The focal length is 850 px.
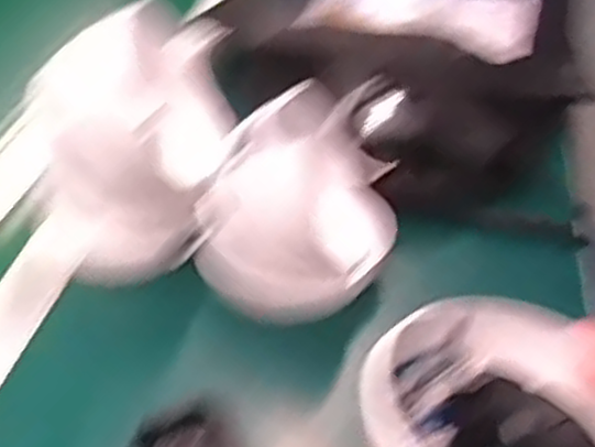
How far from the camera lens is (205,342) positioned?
0.548m

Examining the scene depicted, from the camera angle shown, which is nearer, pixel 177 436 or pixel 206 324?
pixel 177 436

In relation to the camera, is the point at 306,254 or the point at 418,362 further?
the point at 306,254

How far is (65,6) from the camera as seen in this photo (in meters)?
1.811

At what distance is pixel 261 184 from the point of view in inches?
20.24

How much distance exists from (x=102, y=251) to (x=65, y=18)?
1398 mm

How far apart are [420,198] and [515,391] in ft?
0.861

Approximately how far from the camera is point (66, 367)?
533 millimetres

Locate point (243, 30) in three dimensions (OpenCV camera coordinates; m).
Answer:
(-0.065, -0.236, 1.040)

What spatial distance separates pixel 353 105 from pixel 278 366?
8.73 inches

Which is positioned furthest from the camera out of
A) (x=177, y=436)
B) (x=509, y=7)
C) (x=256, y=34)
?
(x=256, y=34)

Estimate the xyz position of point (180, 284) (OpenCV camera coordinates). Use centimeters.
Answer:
(-7.4, 3.9, 55.3)

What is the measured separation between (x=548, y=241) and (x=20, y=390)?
36.6cm

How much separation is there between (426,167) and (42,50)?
141.3 cm

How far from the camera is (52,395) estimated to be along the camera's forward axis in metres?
0.528

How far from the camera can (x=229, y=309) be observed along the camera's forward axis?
1.812 feet

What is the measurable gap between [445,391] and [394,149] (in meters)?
0.298

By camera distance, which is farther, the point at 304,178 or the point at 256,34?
the point at 256,34

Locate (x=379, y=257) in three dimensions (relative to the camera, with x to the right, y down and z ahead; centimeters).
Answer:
(5.4, 2.2, 55.7)

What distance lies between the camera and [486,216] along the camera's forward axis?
61.9cm

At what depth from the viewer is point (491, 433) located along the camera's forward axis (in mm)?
347

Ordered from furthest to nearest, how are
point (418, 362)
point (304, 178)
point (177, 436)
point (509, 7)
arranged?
point (509, 7)
point (304, 178)
point (177, 436)
point (418, 362)

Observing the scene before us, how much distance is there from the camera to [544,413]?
36.5cm
